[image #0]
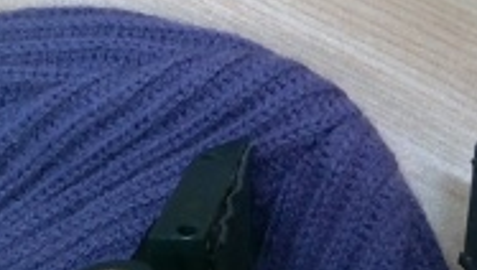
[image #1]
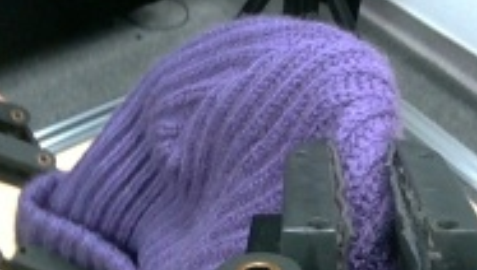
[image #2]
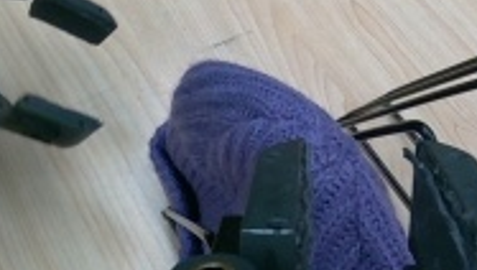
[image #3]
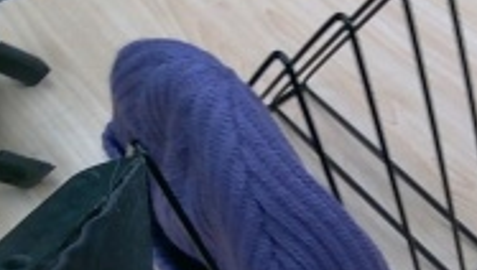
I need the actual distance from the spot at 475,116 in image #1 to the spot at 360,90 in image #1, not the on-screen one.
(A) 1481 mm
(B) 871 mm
A
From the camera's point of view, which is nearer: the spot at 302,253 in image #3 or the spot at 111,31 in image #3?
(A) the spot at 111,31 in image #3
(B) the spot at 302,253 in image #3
B
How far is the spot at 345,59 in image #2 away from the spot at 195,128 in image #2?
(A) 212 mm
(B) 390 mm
A
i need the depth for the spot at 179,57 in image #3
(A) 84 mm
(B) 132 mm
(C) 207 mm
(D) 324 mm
C
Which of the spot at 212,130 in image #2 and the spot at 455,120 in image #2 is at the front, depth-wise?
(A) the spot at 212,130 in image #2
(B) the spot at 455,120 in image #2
A
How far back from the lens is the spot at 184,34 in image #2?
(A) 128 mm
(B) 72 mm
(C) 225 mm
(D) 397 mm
D
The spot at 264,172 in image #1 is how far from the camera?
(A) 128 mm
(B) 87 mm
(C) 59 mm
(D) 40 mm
A
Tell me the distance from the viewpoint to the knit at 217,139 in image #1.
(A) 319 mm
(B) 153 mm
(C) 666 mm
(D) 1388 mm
B
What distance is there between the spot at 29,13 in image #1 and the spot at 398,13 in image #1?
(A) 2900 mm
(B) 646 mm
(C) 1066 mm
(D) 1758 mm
C
